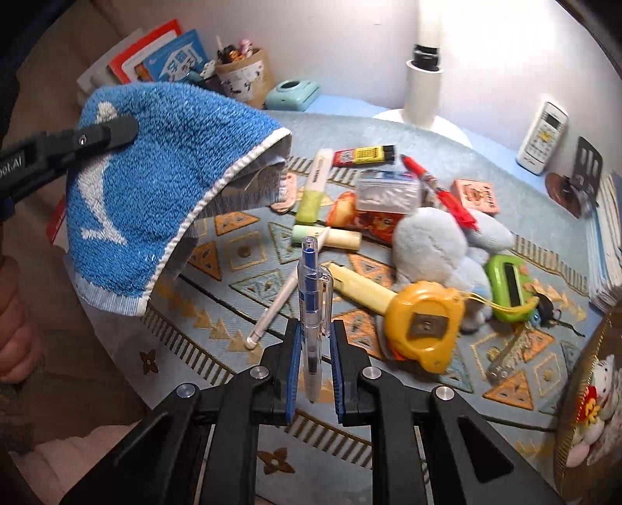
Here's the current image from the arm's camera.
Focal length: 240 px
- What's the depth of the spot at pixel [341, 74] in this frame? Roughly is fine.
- roughly 31 centimetres
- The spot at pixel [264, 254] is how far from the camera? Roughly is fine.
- roughly 27 centimetres
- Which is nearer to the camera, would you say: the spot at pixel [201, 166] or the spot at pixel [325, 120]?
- the spot at pixel [201, 166]
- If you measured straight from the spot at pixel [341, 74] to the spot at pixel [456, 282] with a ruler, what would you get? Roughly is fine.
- roughly 38 centimetres
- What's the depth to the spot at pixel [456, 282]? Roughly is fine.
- roughly 18 centimetres
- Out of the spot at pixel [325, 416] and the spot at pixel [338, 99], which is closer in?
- the spot at pixel [325, 416]
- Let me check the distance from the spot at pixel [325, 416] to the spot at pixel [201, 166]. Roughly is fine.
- roughly 23 centimetres
